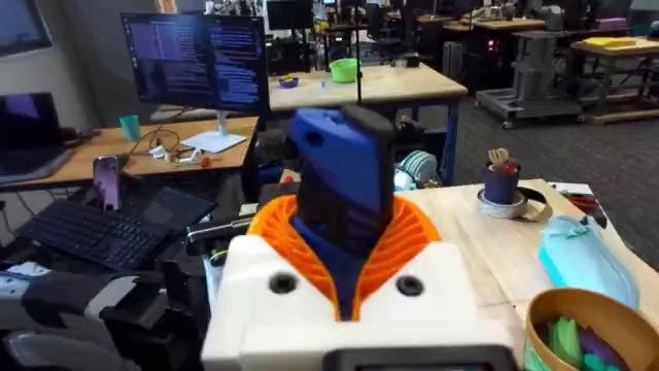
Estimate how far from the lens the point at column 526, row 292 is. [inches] 21.7 in
